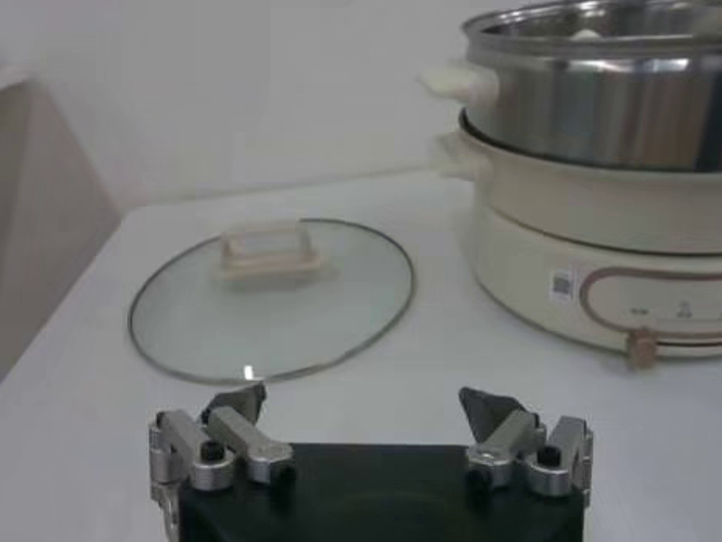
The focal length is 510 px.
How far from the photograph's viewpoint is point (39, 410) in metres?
0.393

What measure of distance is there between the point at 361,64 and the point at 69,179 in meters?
0.437

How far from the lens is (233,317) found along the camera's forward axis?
46.7 cm

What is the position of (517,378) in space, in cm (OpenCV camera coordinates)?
(11.4, 7.8, 37.5)

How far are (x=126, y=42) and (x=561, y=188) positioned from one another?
1.829 ft

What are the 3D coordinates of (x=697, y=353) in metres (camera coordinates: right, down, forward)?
(0.230, 0.056, 0.353)

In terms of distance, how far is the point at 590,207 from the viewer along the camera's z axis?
330mm

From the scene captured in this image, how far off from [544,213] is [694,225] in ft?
0.291

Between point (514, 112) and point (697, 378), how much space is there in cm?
22.2

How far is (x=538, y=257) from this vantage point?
377 millimetres

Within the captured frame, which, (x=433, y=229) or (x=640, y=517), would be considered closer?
(x=640, y=517)

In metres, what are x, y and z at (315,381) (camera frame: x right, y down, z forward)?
(-0.035, 0.084, 0.392)

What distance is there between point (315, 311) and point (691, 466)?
0.297 m

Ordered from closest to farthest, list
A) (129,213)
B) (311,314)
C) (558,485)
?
(558,485), (311,314), (129,213)

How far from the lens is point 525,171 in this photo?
0.351 metres

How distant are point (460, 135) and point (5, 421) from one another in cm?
42.4

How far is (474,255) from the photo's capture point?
47.0 centimetres

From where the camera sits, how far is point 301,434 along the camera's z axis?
351 mm

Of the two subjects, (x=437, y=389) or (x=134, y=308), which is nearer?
(x=437, y=389)

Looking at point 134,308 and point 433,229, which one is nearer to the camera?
point 134,308

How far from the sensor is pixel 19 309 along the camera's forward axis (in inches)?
31.90

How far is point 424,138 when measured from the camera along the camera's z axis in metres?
0.713

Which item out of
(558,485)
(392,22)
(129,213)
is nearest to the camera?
(558,485)
